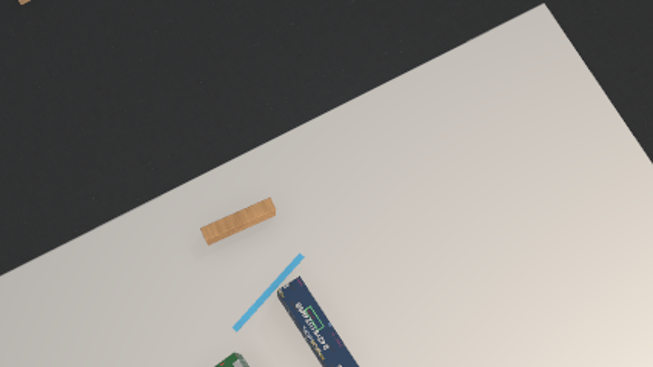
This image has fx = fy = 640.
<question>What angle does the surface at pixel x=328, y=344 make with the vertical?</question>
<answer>90°</answer>
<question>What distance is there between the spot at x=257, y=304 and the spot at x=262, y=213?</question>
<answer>0.15 m</answer>
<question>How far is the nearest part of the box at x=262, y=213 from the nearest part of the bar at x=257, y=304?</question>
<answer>0.08 m</answer>
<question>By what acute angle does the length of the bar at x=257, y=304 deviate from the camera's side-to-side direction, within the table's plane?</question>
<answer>49°</answer>
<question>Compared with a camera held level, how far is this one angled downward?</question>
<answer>73°</answer>
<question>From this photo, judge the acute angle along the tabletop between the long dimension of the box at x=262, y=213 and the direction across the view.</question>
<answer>26°</answer>
